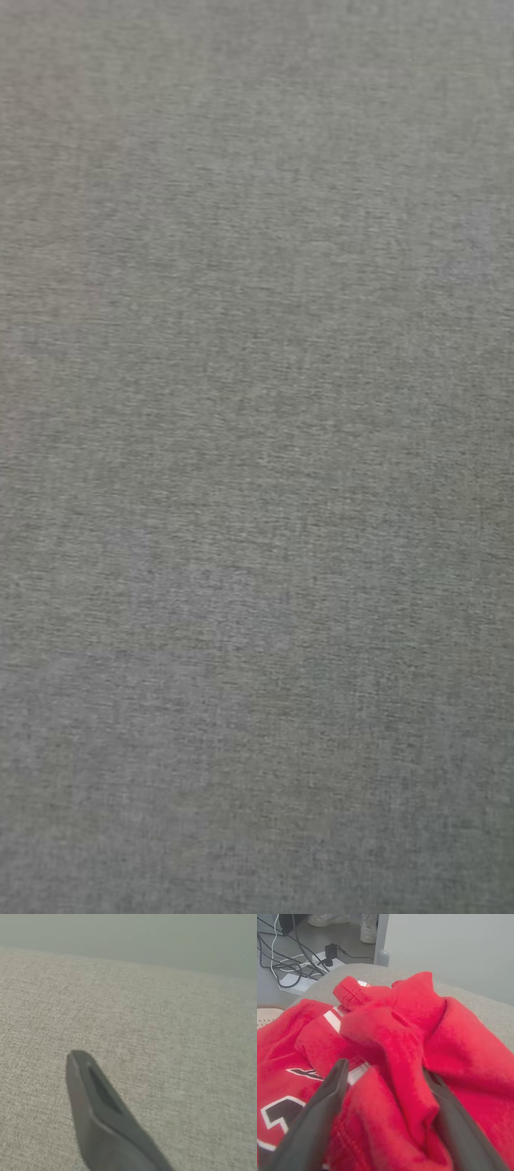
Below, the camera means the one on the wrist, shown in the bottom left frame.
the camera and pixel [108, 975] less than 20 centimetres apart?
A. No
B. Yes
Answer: A.
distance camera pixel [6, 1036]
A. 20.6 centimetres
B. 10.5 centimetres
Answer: A.
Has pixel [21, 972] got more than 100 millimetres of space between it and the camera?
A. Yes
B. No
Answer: A.
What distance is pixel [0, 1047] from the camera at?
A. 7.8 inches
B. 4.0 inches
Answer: A.
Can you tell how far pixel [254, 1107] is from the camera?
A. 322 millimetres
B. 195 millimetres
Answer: B.
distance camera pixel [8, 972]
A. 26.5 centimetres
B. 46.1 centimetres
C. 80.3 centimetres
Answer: A.
